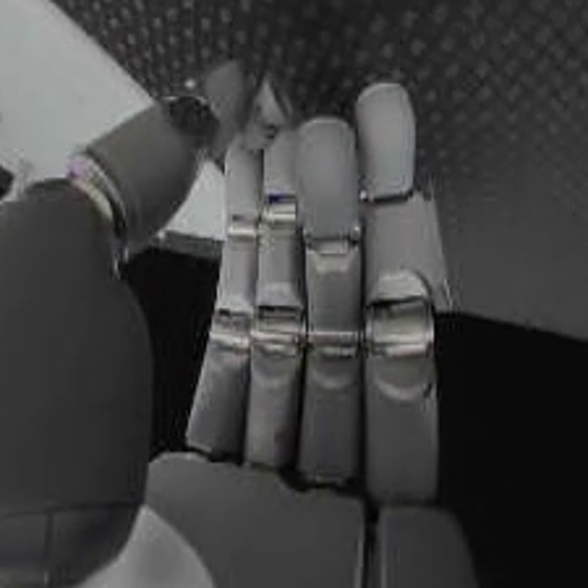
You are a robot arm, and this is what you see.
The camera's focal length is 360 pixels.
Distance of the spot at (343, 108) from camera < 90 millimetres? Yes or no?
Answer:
No
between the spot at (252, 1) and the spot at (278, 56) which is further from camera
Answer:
spot at (278, 56)
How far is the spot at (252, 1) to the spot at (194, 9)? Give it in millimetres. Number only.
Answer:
29
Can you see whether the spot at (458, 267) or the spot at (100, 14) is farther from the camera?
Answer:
spot at (458, 267)
